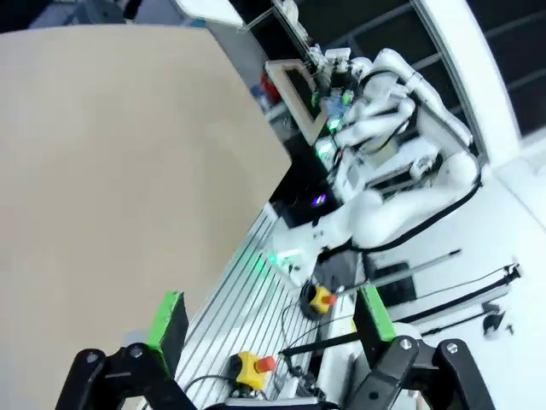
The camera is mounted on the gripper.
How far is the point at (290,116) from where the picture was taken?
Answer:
Its depth is about 218.1 centimetres.
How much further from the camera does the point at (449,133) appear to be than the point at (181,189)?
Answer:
My estimate is 14.7 centimetres.
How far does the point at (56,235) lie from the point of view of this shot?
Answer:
Estimated at 33.2 centimetres.
